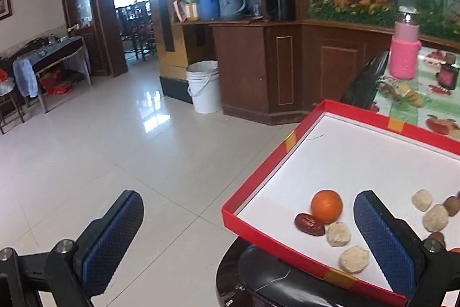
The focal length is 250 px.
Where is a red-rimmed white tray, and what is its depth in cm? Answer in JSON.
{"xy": [345, 149], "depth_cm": 32.8}
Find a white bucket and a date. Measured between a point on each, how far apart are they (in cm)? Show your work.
White bucket: pixel (202, 75), depth ≈ 191.6 cm
Date: pixel (307, 223), depth ≈ 21.8 cm
Gap across the image ≈ 59.6 cm
Depth gap = 191.6 - 21.8 = 169.8 cm
Total distance = √(gap across the image² + depth gap²) = √(59.6² + 169.8²) = 180.0 cm
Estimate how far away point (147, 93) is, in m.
2.559
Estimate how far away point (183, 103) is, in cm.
226.8
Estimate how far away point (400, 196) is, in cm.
24.7
